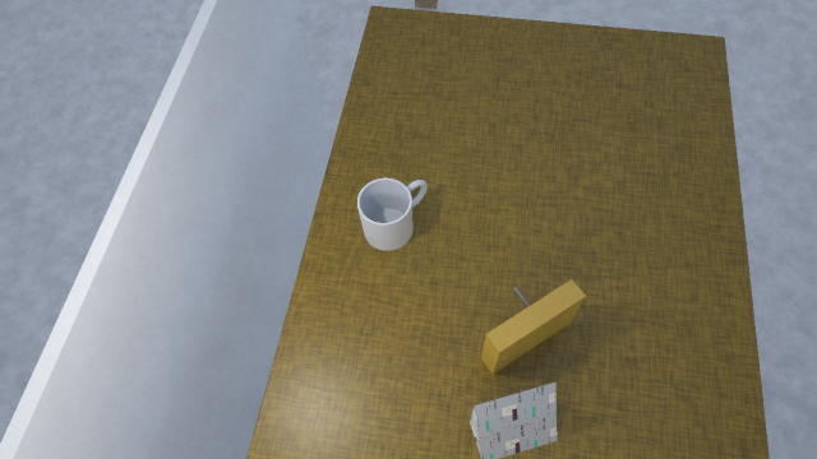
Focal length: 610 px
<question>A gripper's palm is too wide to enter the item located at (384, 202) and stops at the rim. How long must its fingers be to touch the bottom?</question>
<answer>83 mm</answer>
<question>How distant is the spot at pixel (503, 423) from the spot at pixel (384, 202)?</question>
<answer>387 mm</answer>
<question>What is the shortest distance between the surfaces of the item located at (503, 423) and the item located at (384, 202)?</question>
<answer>283 mm</answer>
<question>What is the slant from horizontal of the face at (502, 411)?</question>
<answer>63 degrees</answer>
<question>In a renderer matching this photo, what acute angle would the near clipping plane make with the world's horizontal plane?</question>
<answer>28 degrees</answer>
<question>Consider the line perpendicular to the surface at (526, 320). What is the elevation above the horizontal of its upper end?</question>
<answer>90 degrees</answer>
